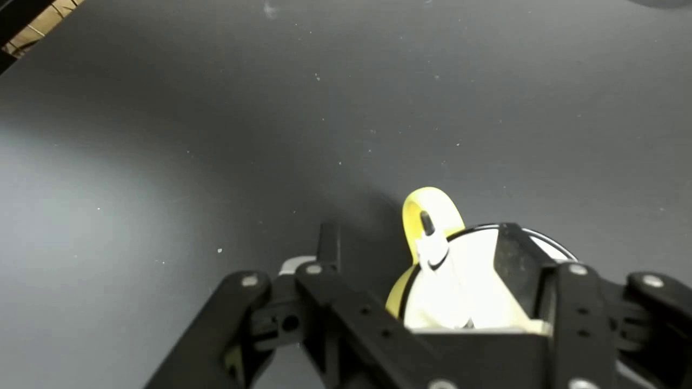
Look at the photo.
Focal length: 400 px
> Give me the range from the camera to the spot at pixel [217, 64].
1: 202.1 centimetres
2: 30.0 centimetres
3: 56.6 centimetres
4: 107.0 centimetres
2
> Please report the distance between the lens and the spot at pixel [92, 98].
1: 28.7 centimetres
2: 20.3 centimetres
1
> Is the distance from the camera to the spot at pixel [442, 117] greater than the distance to the spot at pixel [122, 288]?
1: Yes
2: No
1
> What's the distance from my viewpoint to the spot at pixel [598, 248]?
1: 13.6 centimetres
2: 27.8 centimetres
2
